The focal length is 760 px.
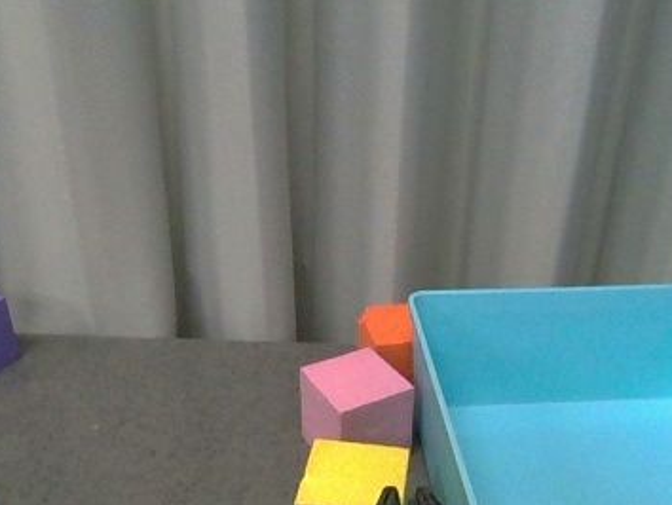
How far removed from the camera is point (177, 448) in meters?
0.551

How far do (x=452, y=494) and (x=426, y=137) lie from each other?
1.112ft

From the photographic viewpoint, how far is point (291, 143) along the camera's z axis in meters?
0.659

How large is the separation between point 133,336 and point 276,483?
253 millimetres

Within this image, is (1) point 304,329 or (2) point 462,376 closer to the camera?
(2) point 462,376

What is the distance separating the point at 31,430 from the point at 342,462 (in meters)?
0.273

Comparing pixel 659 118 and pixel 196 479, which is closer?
pixel 196 479

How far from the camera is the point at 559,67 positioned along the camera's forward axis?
618mm

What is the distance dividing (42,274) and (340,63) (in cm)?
32.9

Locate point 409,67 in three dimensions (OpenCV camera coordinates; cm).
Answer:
(5.7, -14.5, 61.6)

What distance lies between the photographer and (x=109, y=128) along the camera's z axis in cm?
61.8

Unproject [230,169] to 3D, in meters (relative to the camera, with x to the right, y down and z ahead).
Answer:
(-0.089, -0.068, 0.646)

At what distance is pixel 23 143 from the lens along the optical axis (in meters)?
0.638

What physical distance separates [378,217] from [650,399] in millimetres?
273

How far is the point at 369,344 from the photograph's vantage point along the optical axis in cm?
59.8

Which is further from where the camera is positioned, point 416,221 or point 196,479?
point 416,221

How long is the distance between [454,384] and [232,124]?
27.6 cm

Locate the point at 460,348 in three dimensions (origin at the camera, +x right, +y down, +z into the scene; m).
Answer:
(0.096, 0.075, 0.584)

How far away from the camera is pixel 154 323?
70.2cm

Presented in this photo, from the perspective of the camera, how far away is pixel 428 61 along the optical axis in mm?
625

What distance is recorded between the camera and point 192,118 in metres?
0.643
